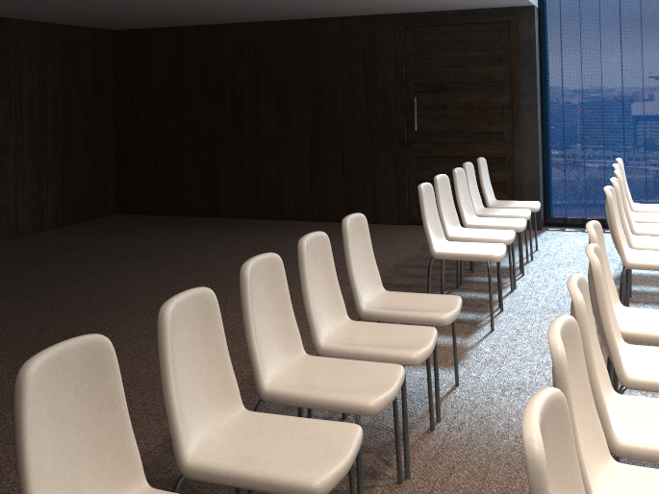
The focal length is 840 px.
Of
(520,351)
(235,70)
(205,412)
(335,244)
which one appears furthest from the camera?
(235,70)

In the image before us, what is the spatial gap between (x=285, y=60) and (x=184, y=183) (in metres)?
2.11

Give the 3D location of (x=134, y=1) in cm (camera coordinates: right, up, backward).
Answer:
(-186, 231, -771)

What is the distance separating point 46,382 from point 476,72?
797cm

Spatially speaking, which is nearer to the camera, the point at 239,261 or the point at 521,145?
the point at 239,261

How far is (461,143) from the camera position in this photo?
9596 mm

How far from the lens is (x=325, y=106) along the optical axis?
10.0 m

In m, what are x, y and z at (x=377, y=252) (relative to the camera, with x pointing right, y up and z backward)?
(0.46, -0.04, -8.32)

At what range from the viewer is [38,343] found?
17.7 ft

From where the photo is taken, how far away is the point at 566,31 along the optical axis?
9.17 meters

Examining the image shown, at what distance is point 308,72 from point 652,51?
3.84 metres

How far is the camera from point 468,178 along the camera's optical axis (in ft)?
25.0

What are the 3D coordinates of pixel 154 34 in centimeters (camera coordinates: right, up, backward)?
(-228, 274, -1063)

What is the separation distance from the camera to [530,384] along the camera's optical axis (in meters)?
4.63

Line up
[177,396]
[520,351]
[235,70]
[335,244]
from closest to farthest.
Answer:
[177,396] → [520,351] → [335,244] → [235,70]

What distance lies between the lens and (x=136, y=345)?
5.35 meters

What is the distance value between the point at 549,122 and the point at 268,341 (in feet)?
22.5

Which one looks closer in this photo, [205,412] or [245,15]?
[205,412]

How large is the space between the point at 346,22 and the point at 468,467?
23.0ft

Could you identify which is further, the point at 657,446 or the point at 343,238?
the point at 343,238

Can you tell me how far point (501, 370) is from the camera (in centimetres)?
486

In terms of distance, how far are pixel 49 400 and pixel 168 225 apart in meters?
8.16

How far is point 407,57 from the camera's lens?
31.6 feet
